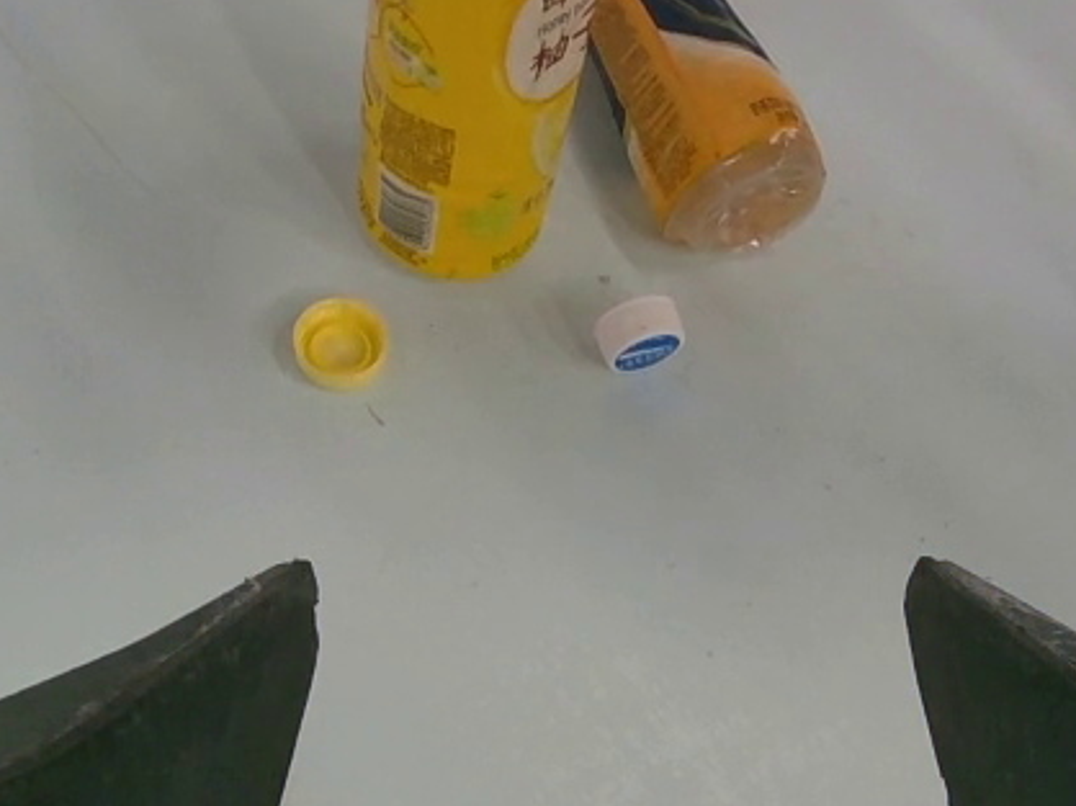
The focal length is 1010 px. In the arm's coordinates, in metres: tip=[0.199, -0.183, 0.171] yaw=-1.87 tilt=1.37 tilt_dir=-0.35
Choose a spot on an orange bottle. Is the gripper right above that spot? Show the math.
Orange bottle: at (698, 99)
Going straight down, the gripper lands at: (478, 787)
Gap right in the image: about 0.058 m
Gap up in the image: about 0.232 m
Image right, in the arm's axes = (cos(yaw), sin(yaw)) = (cos(-1.87), sin(-1.87)) = (-0.295, -0.956)
Image up, in the arm's axes = (-sin(yaw), cos(yaw)) = (0.956, -0.295)
Move = gap right * image right + gap up * image up = 0.058 * (-0.295, -0.956) + 0.232 * (0.956, -0.295) = (0.205, -0.124) m
Goal = tip + move = (0.199, -0.183) + (0.205, -0.124) = (0.404, -0.307) m
Distance to move = sqrt(0.205^2 + (-0.124)^2) = 0.240 m
Lined up (within 0.02 m)? 0.240 >= 0.02, so no
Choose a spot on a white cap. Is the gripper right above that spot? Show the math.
White cap: at (639, 333)
Going straight down, the gripper lands at: (478, 787)
Gap right in the image: about 0.043 m
Gap up in the image: about 0.147 m
Image right, in the arm's axes = (cos(yaw), sin(yaw)) = (cos(-1.87), sin(-1.87)) = (-0.295, -0.956)
Image up, in the arm's axes = (-sin(yaw), cos(yaw)) = (0.956, -0.295)
Move = gap right * image right + gap up * image up = 0.043 * (-0.295, -0.956) + 0.147 * (0.956, -0.295) = (0.128, -0.084) m
Goal = tip + move = (0.199, -0.183) + (0.128, -0.084) = (0.327, -0.267) m
Distance to move = sqrt(0.128^2 + (-0.084)^2) = 0.153 m
Lined up (within 0.02 m)? 0.153 >= 0.02, so no
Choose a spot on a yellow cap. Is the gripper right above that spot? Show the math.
Yellow cap: at (338, 338)
Going straight down, the gripper lands at: (478, 787)
Gap right in the image: about -0.057 m
Gap up in the image: about 0.144 m
Image right, in the arm's axes = (cos(yaw), sin(yaw)) = (cos(-1.87), sin(-1.87)) = (-0.295, -0.956)
Image up, in the arm's axes = (-sin(yaw), cos(yaw)) = (0.956, -0.295)
Move = gap right * image right + gap up * image up = -0.057 * (-0.295, -0.956) + 0.144 * (0.956, -0.295) = (0.154, 0.012) m
Goal = tip + move = (0.199, -0.183) + (0.154, 0.012) = (0.353, -0.171) m
Distance to move = sqrt(0.154^2 + 0.012^2) = 0.154 m
Lined up (within 0.02 m)? 0.154 >= 0.02, so no
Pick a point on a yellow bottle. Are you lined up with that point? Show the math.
Yellow bottle: at (467, 60)
Going straight down, the gripper lands at: (478, 787)
Gap right in the image: about -0.026 m
Gap up in the image: about 0.174 m
Image right, in the arm's axes = (cos(yaw), sin(yaw)) = (cos(-1.87), sin(-1.87)) = (-0.295, -0.956)
Image up, in the arm's axes = (-sin(yaw), cos(yaw)) = (0.956, -0.295)
Move = gap right * image right + gap up * image up = -0.026 * (-0.295, -0.956) + 0.174 * (0.956, -0.295) = (0.174, -0.026) m
Goal = tip + move = (0.199, -0.183) + (0.174, -0.026) = (0.373, -0.209) m
Distance to move = sqrt(0.174^2 + (-0.026)^2) = 0.176 m
Lined up (within 0.02 m)? 0.176 >= 0.02, so no
